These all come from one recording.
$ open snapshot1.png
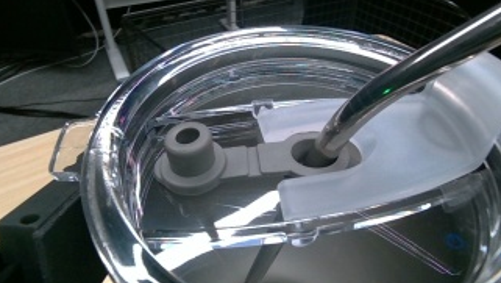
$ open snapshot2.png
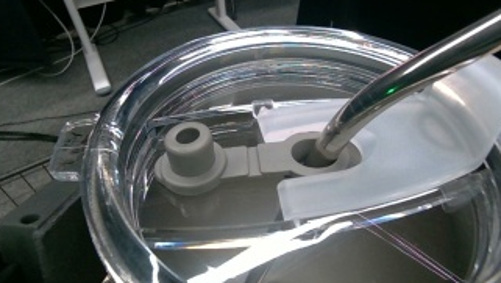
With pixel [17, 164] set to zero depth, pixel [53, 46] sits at 0.5 m.
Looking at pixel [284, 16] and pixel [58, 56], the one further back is pixel [284, 16].
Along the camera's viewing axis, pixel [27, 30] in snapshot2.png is 1.4 m out.
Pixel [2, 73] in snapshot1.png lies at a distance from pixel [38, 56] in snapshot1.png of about 0.2 m.
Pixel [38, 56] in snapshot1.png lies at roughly 1.9 m from the camera.
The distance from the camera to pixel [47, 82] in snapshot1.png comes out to 1.8 m.
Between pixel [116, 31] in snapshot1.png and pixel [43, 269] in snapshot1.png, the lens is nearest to pixel [43, 269] in snapshot1.png.
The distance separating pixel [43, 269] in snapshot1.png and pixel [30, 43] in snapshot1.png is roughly 2.0 m.
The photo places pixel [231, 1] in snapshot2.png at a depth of 2.1 m.
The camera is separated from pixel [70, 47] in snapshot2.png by 1.8 m.
